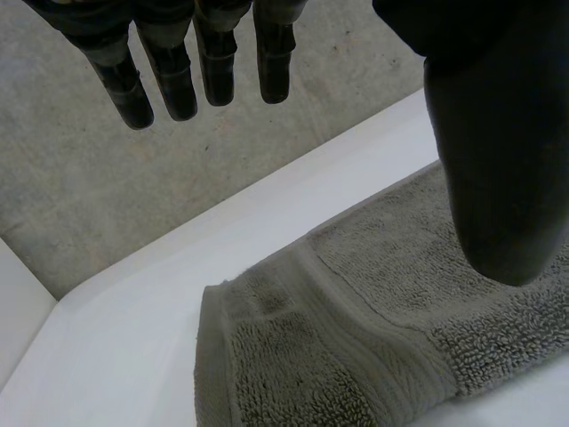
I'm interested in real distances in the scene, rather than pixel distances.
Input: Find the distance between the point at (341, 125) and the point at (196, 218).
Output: 34.2 cm
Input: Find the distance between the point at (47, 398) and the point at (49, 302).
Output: 28.9 cm
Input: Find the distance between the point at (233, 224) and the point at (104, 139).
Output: 27.1 cm
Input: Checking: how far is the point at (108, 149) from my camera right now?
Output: 58.5 cm
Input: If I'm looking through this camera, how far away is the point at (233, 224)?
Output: 52.4 cm
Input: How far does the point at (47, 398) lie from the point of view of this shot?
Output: 33.0 cm
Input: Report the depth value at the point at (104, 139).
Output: 57.9 cm
